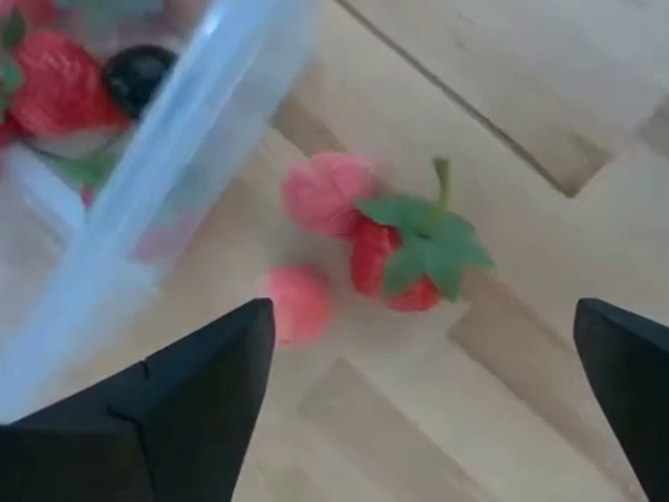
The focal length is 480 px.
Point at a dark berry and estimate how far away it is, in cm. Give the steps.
Position in the image: (138, 69)
Edge pixels: (115, 103), (151, 46)
Span in pixels = sqrt((151 - 115)^2 + (103 - 46)^2) = 67 px
Actual span ≈ 2.1 cm
Depth = focal length * actual span / span in pixels = 480 * 2.1 / 67 = 15.0 cm
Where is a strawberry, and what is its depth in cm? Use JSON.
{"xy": [417, 247], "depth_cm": 12.9}
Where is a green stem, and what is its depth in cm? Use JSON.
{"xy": [443, 165], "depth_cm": 14.8}
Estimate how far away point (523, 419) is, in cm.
15.2
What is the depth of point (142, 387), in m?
0.065
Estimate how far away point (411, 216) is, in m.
0.135
